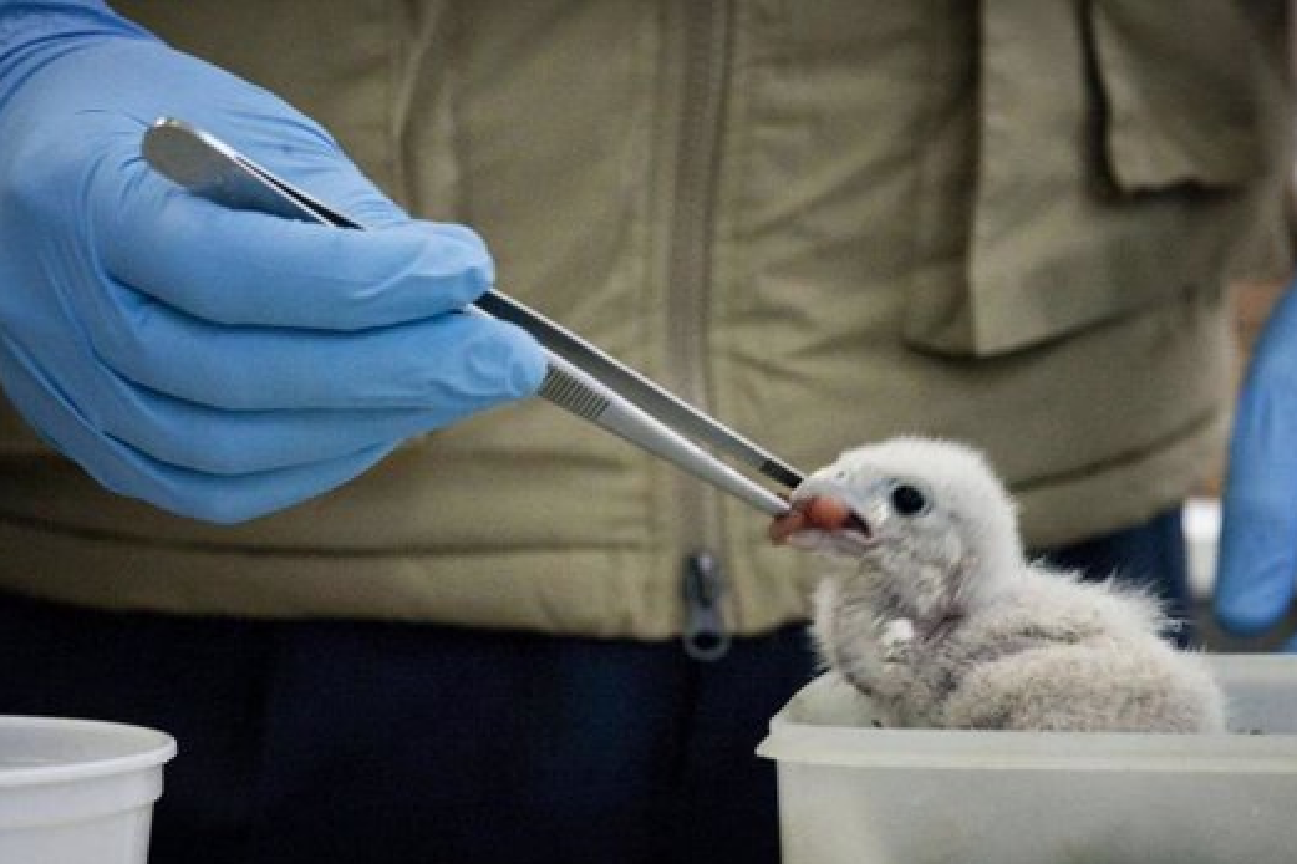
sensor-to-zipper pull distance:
93.2 cm
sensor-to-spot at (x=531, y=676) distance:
95.6 cm
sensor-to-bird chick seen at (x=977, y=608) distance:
77.5 cm
